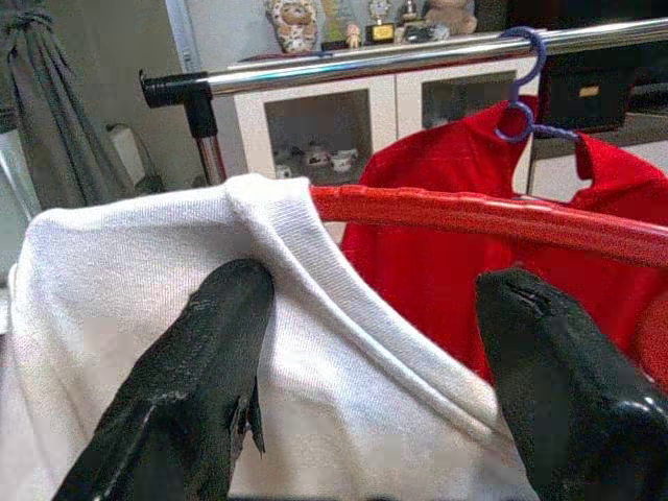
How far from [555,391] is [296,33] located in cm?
108.6

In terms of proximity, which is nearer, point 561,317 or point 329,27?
point 561,317

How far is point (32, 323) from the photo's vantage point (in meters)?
0.111

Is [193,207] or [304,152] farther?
[304,152]

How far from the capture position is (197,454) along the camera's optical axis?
0.065 m

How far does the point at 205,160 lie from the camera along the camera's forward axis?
35.8 cm

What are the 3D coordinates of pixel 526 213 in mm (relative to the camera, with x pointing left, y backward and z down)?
(-45, -99, -10)

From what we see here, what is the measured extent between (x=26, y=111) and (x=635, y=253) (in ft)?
3.679

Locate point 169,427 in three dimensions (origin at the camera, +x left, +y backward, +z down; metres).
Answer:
(0.023, -0.058, 0.024)

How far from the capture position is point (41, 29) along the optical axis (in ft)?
2.923

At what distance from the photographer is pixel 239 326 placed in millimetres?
76

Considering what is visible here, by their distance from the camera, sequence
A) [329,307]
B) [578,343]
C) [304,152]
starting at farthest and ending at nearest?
[304,152] → [329,307] → [578,343]

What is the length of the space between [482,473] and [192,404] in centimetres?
6.7

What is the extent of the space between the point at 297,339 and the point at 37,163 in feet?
3.587

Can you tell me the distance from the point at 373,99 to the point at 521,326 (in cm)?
87.6

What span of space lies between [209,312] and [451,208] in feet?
0.195

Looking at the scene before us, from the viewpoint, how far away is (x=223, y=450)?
7.1cm

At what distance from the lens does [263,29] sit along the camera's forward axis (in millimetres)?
1032

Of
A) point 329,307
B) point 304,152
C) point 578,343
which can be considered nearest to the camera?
point 578,343

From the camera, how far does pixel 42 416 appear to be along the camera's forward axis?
0.382ft

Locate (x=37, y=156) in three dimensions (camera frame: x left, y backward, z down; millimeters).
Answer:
(660, -934, -219)

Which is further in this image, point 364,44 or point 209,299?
point 364,44

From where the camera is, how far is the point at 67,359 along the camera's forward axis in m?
0.112
